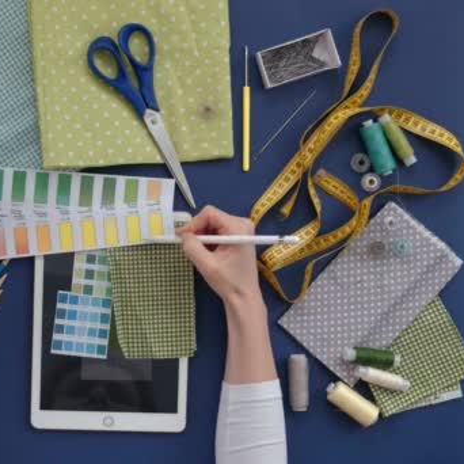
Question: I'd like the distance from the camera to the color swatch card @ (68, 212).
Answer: 1.22 metres

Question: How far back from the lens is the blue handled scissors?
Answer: 1.20 metres

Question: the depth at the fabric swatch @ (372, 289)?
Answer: 1.24 metres

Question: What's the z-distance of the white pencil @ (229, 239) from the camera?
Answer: 1.16 metres

